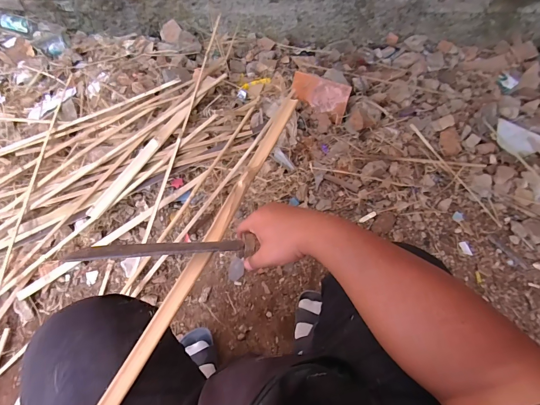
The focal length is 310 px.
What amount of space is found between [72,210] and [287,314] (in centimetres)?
64.3

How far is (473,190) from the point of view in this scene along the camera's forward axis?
0.968 m

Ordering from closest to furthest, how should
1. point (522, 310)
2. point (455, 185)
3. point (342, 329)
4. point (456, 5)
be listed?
1. point (342, 329)
2. point (522, 310)
3. point (455, 185)
4. point (456, 5)

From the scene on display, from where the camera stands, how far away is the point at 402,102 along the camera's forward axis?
1148 millimetres

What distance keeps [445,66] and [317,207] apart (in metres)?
0.861

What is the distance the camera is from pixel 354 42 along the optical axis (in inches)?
51.94

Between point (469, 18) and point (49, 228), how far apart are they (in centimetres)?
168.9

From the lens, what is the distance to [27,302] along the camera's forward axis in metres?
0.758

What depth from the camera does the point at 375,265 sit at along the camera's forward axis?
12.61 inches

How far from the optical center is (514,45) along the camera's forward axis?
1.312 meters

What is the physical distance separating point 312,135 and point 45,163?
0.845 metres

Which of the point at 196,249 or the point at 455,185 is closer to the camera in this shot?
the point at 196,249

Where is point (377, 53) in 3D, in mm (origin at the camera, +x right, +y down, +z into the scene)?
(453, -627, 1297)

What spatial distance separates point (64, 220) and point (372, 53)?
127.6cm

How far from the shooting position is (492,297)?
2.698 ft

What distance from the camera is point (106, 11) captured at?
1.194 meters

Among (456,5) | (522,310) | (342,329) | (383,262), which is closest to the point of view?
(383,262)

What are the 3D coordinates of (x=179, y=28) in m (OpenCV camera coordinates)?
(-0.363, -0.701, 1.240)

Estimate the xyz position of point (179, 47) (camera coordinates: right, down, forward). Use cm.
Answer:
(-34.5, -58.8, 117.2)

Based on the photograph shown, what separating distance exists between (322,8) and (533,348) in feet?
4.252

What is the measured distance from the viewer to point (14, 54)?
1.195 meters

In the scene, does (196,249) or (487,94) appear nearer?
(196,249)

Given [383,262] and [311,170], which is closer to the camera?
[383,262]
